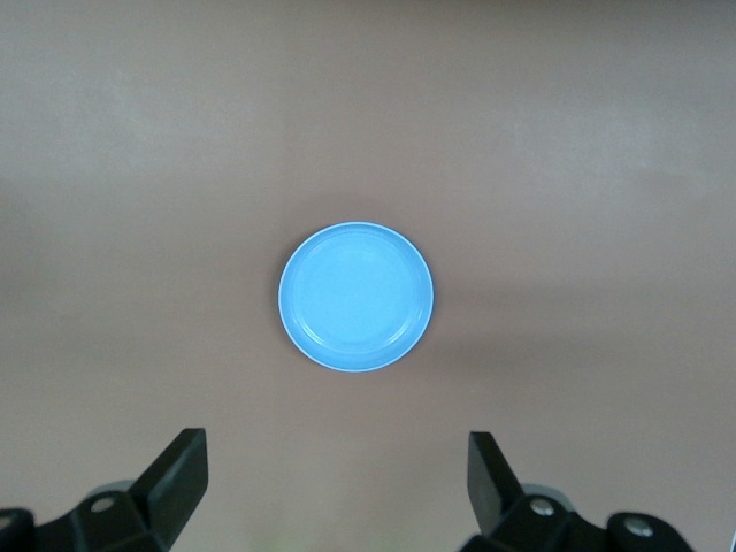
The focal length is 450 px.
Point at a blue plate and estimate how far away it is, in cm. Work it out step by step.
Pixel: (358, 296)
Endpoints: (278, 297), (434, 297)
Size in pixels = 434 - 278 = 156 px
Actual size: about 20.0 cm
Depth = focal length * actual size / size in pixels = 450 * 20.0 / 156 = 57.7 cm
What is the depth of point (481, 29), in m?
0.537
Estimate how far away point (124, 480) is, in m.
0.619
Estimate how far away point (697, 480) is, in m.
0.683
